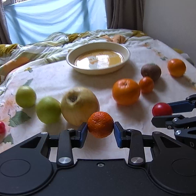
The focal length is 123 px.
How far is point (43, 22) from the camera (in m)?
1.188
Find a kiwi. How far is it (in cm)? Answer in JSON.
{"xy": [151, 71], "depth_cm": 27.8}
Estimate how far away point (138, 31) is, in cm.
112.4
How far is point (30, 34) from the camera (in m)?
1.240
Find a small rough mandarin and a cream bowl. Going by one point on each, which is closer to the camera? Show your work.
Small rough mandarin: pixel (100, 126), depth ~ 13.4 cm
Cream bowl: pixel (69, 60), depth ~ 35.3 cm
Depths: 13.4 < 35.3
Answer: small rough mandarin
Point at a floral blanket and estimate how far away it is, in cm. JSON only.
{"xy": [18, 55], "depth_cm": 75.6}
